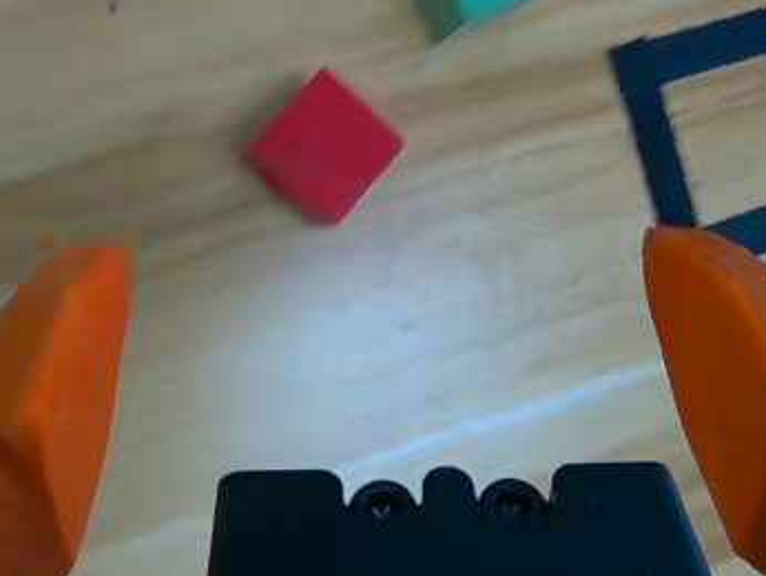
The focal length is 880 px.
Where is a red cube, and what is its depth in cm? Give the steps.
Location: (324, 147)
Endpoints: (284, 194), (366, 107)
Span in pixels = sqrt((366 - 284)**2 + (194 - 107)**2) = 120 px
Physical span ~ 4.1 cm
Distance from the camera = focal length * physical span / span in pixels = 880 * 4.1 / 120 = 30.1 cm
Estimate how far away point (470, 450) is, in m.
0.349
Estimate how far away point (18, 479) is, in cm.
9.6
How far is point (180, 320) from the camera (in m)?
0.330
